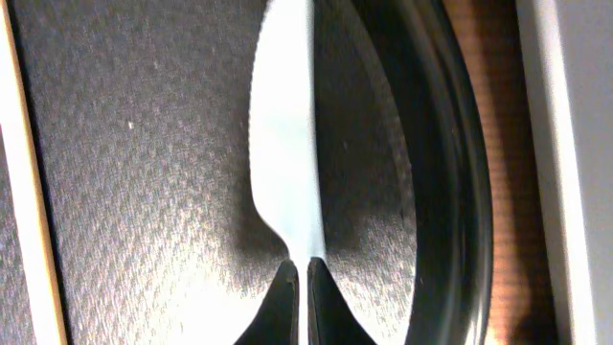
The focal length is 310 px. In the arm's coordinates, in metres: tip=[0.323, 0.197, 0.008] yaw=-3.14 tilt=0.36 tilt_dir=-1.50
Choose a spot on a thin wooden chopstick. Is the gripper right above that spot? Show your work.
Thin wooden chopstick: pixel (29, 205)
Where the gripper would land: (304, 266)
Offset right in the image ≈ -0.098 m
Offset up in the image ≈ 0.021 m
Image right, in the arm's axes = (cos(yaw), sin(yaw)) = (cos(-3.14), sin(-3.14)) = (-1.000, -0.002)
Image up, in the arm's axes = (-sin(yaw), cos(yaw)) = (0.002, -1.000)
Move = offset right × image right + offset up × image up = -0.098 × (-1.000, -0.002) + 0.021 × (0.002, -1.000) = (0.098, -0.021) m
Goal = tip + move = (0.323, 0.197) + (0.098, -0.021) = (0.421, 0.176) m
Length of the move = √(0.098² + (-0.021)²) = 0.100 m
Lined up (within 0.02 m)? 0.100 ≥ 0.02, so no
